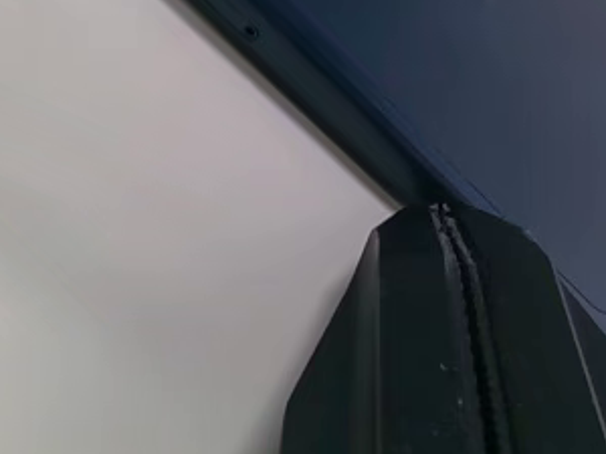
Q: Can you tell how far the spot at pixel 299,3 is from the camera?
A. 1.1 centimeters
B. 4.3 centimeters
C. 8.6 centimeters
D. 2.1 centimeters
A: C
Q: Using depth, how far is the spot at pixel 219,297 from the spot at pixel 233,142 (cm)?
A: 1.7 centimeters
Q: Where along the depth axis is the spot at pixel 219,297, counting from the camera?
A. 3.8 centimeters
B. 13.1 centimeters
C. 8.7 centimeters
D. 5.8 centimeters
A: C
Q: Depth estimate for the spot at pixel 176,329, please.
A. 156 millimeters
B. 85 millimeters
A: B
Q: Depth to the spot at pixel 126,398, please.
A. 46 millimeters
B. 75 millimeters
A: B
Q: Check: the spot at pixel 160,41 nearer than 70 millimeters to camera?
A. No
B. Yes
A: A
